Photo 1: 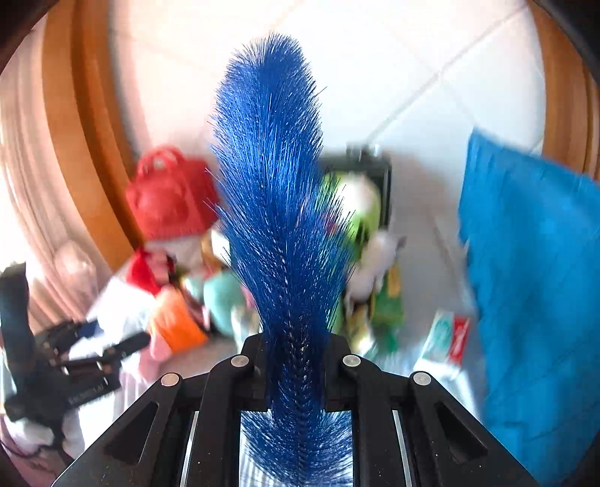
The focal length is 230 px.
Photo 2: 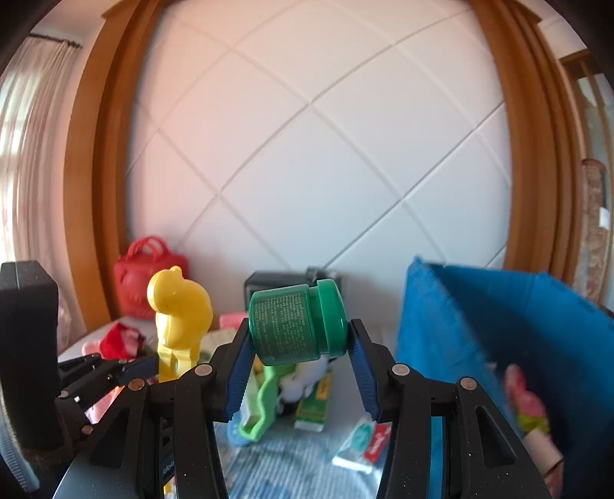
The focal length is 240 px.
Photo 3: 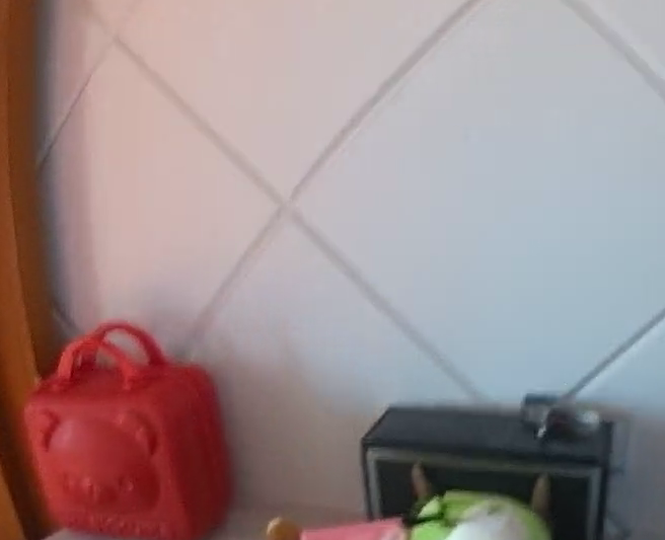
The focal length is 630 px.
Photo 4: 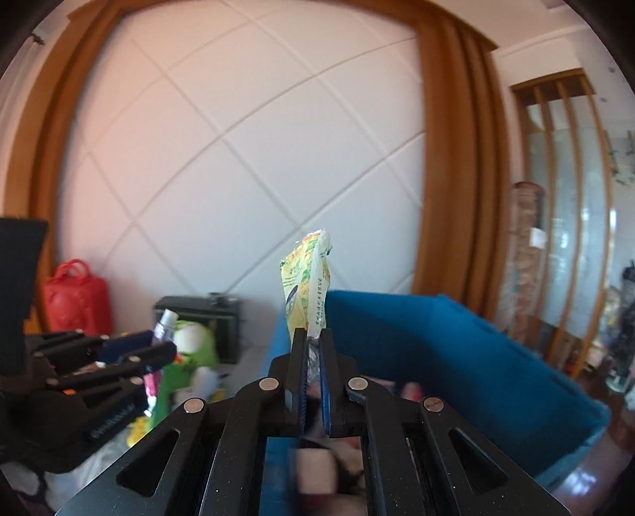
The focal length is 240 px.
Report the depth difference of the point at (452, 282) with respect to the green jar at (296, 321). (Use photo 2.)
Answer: 34.5cm
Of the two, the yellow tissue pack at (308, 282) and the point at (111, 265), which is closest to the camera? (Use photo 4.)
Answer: The yellow tissue pack at (308, 282)
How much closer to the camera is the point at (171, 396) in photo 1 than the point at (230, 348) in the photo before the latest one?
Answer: 78.9cm
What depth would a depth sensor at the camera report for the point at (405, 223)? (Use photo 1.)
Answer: 57.9cm
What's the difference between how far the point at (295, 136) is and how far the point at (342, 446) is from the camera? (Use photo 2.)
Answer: 33.1cm
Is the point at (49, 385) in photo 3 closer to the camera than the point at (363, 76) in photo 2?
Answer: No
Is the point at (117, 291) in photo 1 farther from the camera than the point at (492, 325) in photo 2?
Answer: Yes
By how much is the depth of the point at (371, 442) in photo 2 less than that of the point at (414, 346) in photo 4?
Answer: 29.5cm
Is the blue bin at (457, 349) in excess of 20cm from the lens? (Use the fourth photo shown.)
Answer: Yes
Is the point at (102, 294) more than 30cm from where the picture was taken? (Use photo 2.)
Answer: Yes
